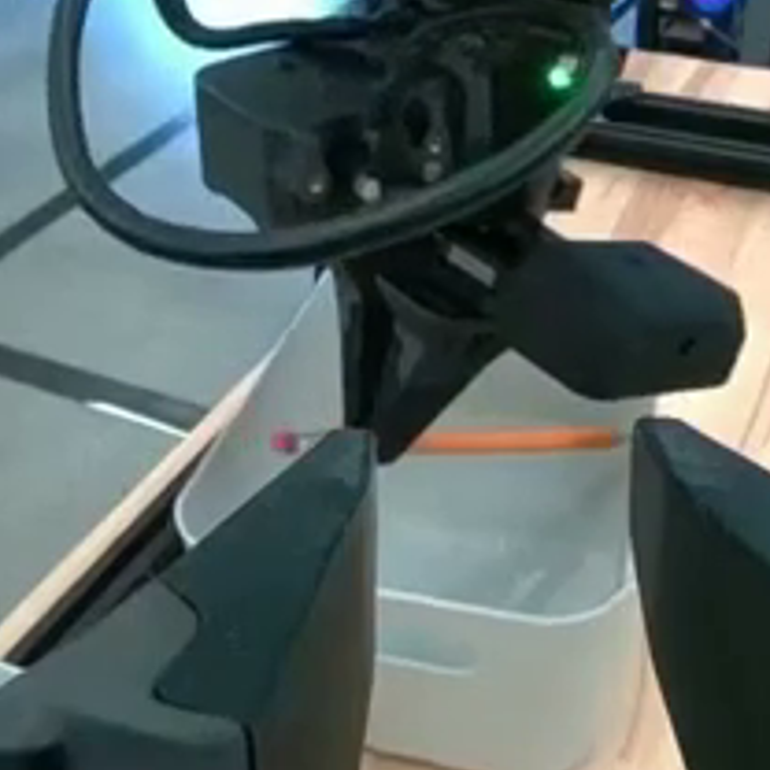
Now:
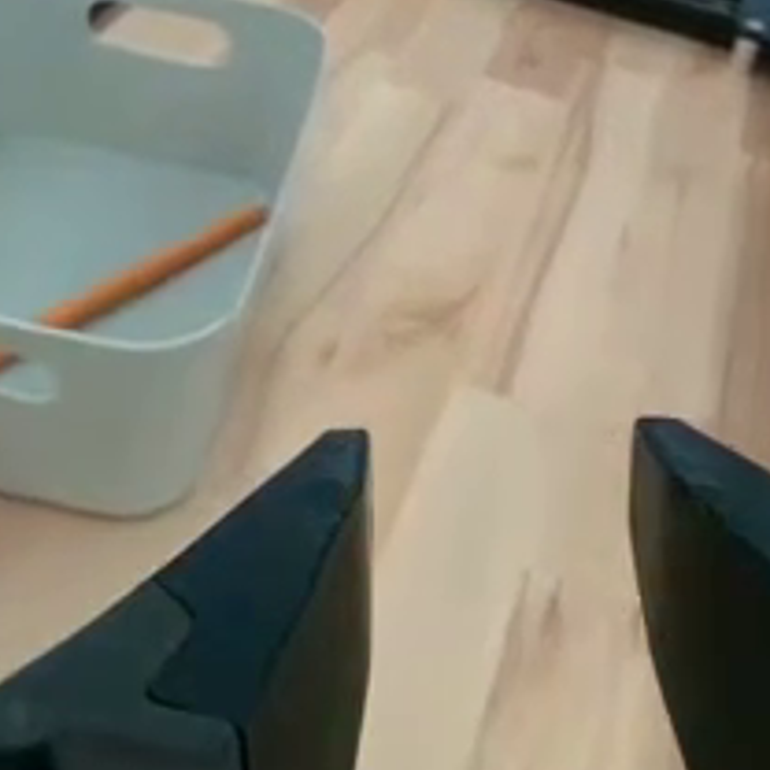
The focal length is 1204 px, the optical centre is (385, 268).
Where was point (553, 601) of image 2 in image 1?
out of view
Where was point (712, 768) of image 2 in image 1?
on the gripper
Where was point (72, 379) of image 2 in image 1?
[484, 650]
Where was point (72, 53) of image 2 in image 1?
hidden
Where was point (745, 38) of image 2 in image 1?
out of view
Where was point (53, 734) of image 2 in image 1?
on the gripper
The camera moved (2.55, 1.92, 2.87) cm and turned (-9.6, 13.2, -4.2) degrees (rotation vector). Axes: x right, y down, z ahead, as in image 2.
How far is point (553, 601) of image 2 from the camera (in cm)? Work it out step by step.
Same point in image 1: out of view, so can't triangulate
Estimated depth ≈ 36.8 cm
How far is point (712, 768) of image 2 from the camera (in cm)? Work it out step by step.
Same point in image 1: it moves with the camera, so can't triangulate
Estimated depth ≈ 8.7 cm
